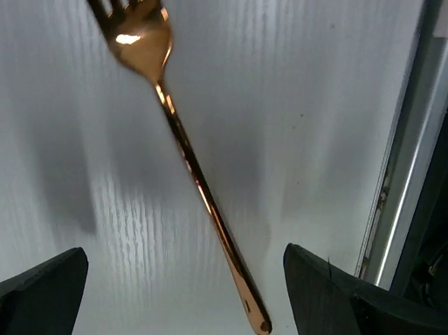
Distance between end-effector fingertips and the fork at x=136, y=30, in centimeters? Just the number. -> 9.0
